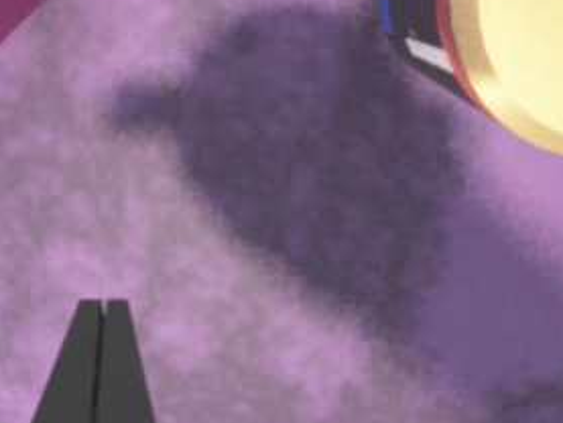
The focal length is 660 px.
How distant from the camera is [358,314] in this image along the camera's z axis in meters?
0.27

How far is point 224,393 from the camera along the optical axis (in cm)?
28.0

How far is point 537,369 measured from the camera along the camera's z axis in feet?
0.88

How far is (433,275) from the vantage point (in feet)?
0.85

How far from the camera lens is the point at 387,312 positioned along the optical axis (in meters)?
0.26

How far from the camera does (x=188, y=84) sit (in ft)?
0.79

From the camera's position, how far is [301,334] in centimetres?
26.9

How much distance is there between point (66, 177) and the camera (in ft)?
0.84
